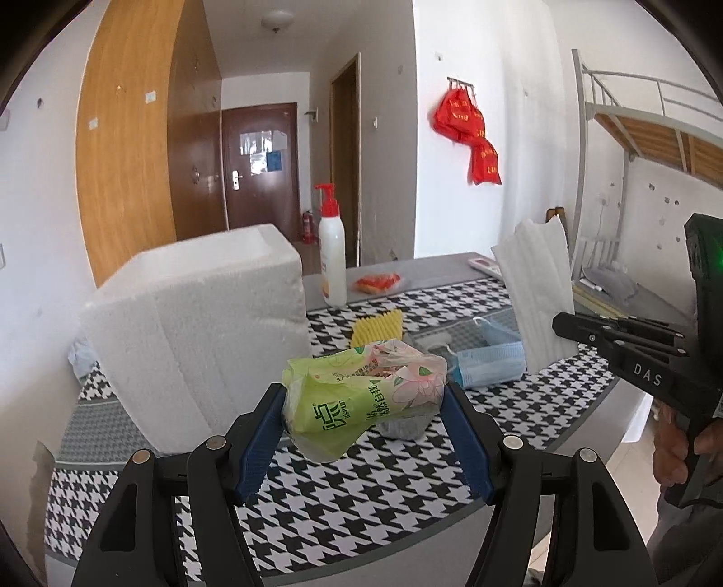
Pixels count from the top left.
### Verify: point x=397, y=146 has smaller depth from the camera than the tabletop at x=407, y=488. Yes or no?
No

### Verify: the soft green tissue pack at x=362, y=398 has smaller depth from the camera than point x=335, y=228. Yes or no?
Yes

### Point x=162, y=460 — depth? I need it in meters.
Roughly 0.06 meters

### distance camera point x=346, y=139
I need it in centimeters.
Roughly 238 centimeters

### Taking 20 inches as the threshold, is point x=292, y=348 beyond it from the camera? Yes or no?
No

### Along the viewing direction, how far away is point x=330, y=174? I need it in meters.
Roughly 2.63 meters

